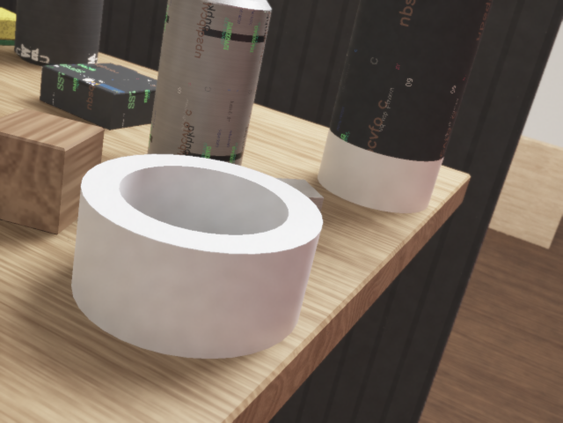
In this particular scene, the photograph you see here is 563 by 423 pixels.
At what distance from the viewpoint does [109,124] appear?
50.2 cm

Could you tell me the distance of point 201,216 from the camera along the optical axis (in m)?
0.335

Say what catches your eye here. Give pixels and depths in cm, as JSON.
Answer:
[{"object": "box", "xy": [99, 93], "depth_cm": 50.0}]

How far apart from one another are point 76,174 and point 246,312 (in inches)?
5.20

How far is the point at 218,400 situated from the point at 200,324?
30 millimetres

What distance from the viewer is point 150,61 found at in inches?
41.66

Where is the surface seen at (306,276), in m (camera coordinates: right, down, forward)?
(0.011, 0.028, 0.284)

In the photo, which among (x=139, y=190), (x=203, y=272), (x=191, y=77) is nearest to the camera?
(x=203, y=272)

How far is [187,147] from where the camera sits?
0.422m

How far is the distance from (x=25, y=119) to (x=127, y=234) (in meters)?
0.134

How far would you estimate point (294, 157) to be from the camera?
54.0 cm

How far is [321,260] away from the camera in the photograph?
1.208 feet

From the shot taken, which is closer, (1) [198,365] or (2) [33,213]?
(1) [198,365]

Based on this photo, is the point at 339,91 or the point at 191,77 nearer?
the point at 191,77

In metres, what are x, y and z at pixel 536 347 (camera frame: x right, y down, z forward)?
(0.874, 0.466, 2.235)

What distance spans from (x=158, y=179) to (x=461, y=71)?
232 mm

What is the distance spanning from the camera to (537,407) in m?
1.905

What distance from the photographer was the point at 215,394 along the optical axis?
24.3 centimetres
